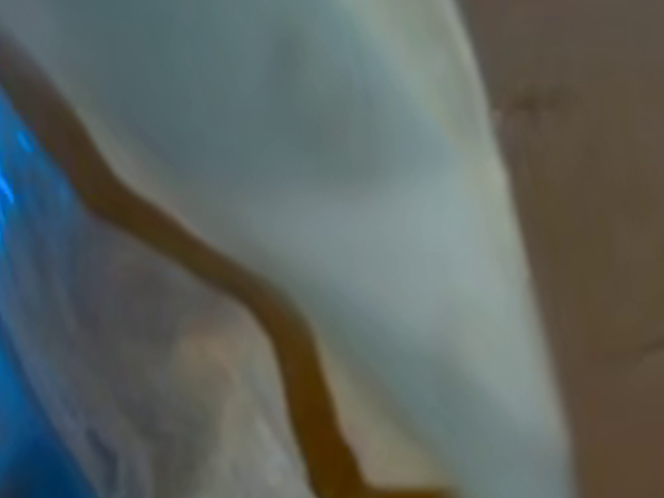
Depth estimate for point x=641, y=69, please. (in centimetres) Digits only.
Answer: 26.4
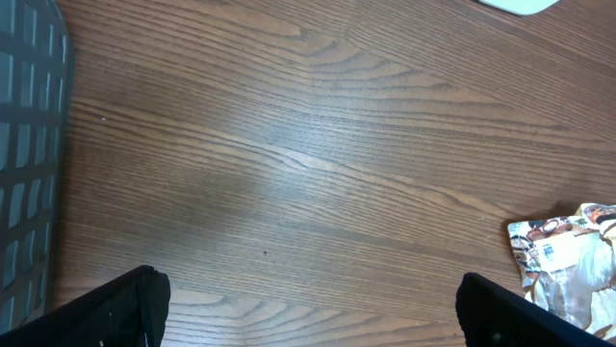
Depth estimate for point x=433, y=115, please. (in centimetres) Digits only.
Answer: 36.0
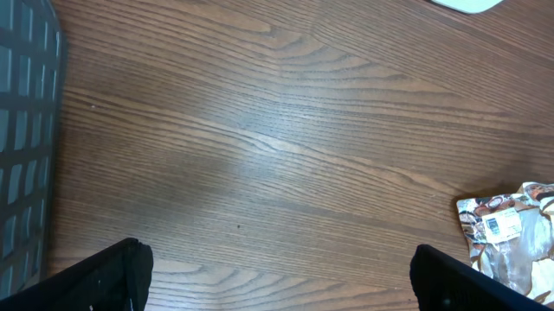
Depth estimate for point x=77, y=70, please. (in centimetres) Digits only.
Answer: 27.6
